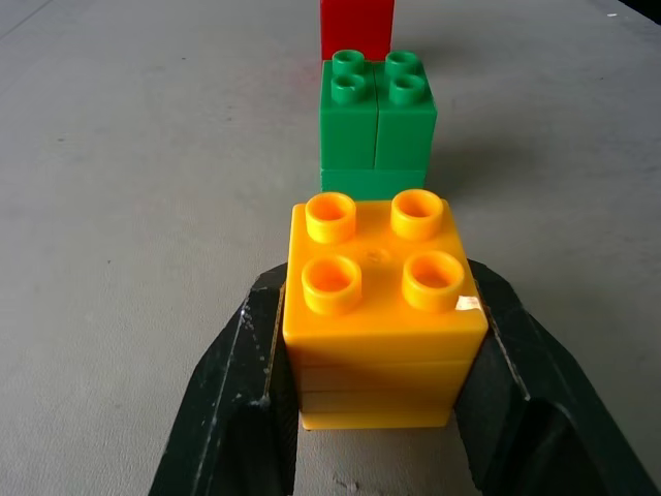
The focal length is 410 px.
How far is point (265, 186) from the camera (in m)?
0.153
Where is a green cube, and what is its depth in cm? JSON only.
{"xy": [347, 109], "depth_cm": 11.3}
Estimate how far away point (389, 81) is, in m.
0.118
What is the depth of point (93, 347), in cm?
11.0
